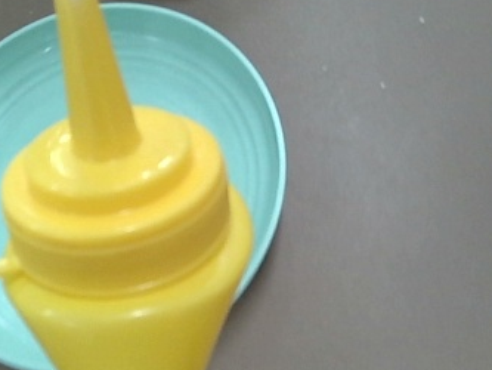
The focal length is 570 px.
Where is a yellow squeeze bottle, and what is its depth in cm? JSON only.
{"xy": [127, 219], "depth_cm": 8.8}
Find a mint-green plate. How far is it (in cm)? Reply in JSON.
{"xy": [180, 65], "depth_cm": 31.9}
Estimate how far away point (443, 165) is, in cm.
29.1
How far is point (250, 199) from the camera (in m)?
0.289
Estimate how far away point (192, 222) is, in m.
0.090
